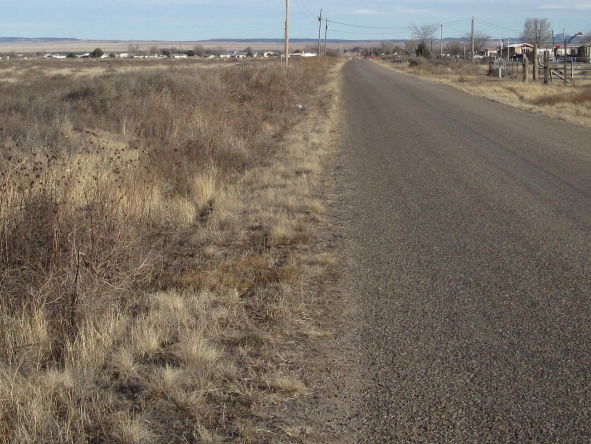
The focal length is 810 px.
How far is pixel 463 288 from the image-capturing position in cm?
730

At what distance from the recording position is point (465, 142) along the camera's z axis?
18.7 m

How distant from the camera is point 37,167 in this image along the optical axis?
7409 mm

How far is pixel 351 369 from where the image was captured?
545 centimetres

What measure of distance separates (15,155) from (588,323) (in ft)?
22.8

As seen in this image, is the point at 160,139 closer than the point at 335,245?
No

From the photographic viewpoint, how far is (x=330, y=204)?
1141 centimetres

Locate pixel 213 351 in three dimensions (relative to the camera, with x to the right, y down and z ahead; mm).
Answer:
(-556, 842, 5514)

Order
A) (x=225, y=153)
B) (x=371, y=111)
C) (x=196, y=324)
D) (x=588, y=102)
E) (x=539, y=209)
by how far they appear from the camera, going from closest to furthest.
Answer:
(x=196, y=324)
(x=539, y=209)
(x=225, y=153)
(x=371, y=111)
(x=588, y=102)

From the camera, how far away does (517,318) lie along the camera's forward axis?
21.2 feet

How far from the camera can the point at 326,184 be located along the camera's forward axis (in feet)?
42.9

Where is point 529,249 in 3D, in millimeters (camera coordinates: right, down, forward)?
(2371, 252, 8693)

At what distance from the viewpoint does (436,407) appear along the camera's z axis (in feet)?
15.9

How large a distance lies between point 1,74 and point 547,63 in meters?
39.5

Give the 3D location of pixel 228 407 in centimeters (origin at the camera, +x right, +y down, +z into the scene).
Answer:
(-39, 104, 480)

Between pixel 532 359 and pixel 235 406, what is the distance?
2.05 m

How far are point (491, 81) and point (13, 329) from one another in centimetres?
6016

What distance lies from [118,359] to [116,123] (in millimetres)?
14540

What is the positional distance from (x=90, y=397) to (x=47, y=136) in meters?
11.4

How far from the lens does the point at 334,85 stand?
50.8 metres

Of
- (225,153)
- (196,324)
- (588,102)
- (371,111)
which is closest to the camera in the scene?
(196,324)

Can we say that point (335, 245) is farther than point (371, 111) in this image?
No

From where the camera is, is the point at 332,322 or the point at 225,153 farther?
the point at 225,153
